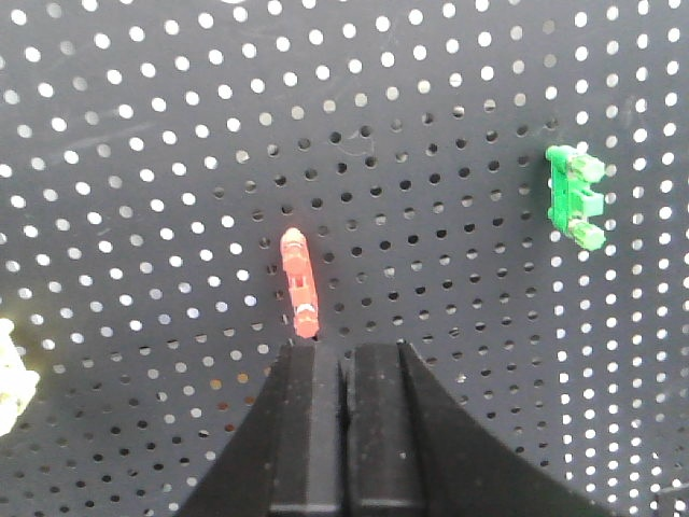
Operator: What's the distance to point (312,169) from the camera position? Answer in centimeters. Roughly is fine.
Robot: Its depth is about 28 centimeters.
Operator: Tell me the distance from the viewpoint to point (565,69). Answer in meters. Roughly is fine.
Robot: I'd say 0.27 meters.
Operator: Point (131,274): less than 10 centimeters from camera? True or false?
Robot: False.
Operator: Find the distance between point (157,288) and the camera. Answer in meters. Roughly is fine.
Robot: I'd say 0.29 meters.
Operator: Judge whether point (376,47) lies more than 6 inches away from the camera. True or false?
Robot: True.
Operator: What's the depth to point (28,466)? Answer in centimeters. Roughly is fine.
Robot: The camera is 32 centimeters from point (28,466).
